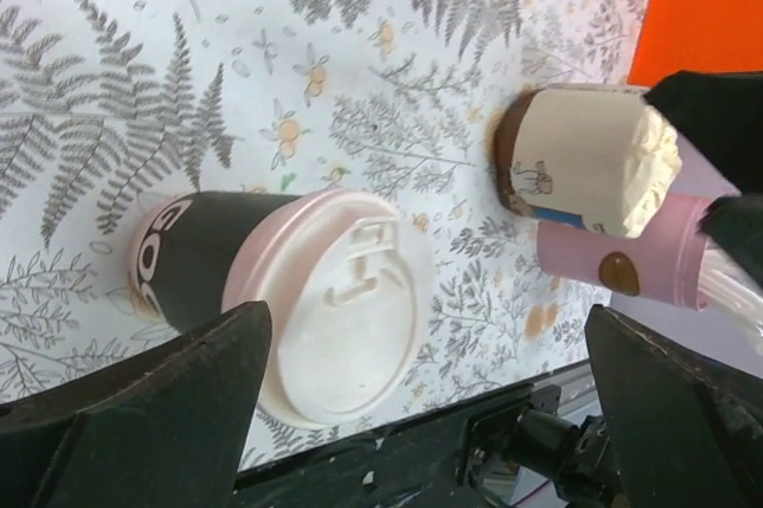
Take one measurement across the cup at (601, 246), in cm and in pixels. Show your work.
Actual span ≈ 15.5 cm
Edges: (536, 243), (703, 252)
Apparent span = sqrt((703 - 536)^2 + (252 - 243)^2) = 167 px
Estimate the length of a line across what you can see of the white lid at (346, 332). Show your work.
Actual span ≈ 8.2 cm
Edges: (341, 195), (350, 421)
Apparent span = sqrt((350 - 341)^2 + (421 - 195)^2) = 226 px
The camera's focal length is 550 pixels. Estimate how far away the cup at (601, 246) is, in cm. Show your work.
Distance from the camera = focal length * actual span / apparent span = 550 * 15.5 / 167 = 51.0 cm
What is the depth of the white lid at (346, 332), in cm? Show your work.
Distance from the camera = focal length * actual span / apparent span = 550 * 8.2 / 226 = 20.0 cm
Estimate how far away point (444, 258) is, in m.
0.433
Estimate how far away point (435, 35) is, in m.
0.373
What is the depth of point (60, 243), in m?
0.219
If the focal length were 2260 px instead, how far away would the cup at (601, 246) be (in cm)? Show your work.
Distance from the camera = focal length * actual span / apparent span = 2260 * 15.5 / 167 = 209.8 cm
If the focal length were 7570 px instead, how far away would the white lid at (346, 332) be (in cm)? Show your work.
Distance from the camera = focal length * actual span / apparent span = 7570 * 8.2 / 226 = 274.7 cm
